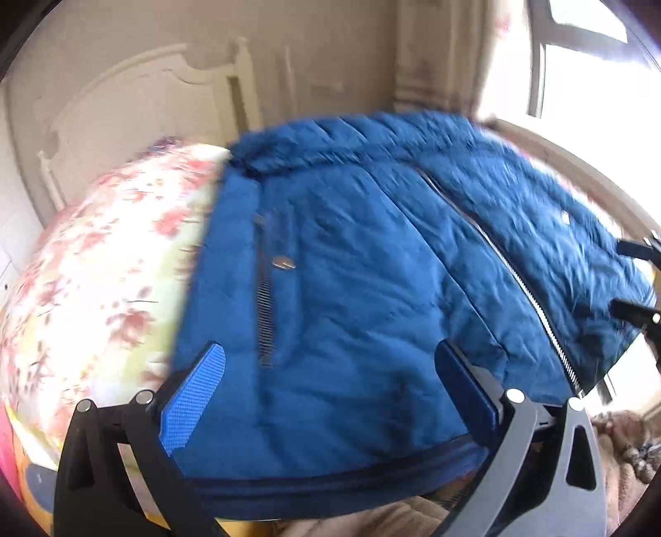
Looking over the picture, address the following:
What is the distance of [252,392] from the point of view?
0.410 ft

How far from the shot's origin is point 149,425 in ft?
0.165

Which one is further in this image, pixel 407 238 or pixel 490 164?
pixel 490 164

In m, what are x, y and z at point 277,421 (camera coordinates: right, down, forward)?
(-0.026, 0.074, 0.113)

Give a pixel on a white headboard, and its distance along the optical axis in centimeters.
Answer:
(136, 124), 85.1 centimeters

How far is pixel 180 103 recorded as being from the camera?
34.07 inches

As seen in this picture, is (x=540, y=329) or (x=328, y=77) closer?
(x=540, y=329)

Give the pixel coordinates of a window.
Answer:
[578,62]

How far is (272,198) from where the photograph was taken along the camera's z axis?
276 millimetres

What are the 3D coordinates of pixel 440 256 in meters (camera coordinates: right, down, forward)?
(0.082, -0.014, 0.177)

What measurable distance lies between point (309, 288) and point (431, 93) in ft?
3.402

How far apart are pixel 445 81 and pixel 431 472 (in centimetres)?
104.3

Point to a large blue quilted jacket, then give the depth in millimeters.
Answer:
[372,289], 166 millimeters

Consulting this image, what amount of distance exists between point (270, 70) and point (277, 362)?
127.8 centimetres

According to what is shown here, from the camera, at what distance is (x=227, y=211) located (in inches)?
10.22

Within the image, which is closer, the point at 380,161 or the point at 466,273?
the point at 466,273

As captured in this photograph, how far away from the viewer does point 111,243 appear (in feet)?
0.791

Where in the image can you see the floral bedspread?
[103,269]

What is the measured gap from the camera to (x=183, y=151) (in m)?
0.470

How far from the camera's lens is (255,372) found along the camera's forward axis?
13.3cm

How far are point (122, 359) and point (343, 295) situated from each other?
0.632 feet
